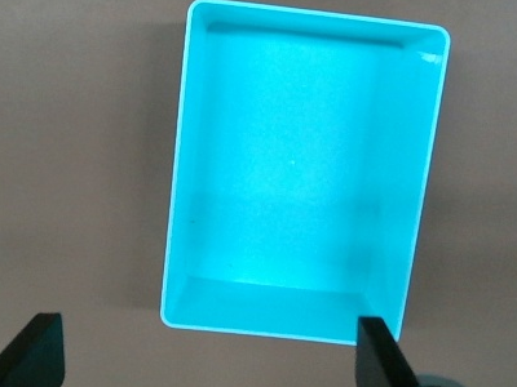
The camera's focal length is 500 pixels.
(1) Is the bin at x=303, y=169 less than 0.2 metres from where the fingers end?
Solution: no
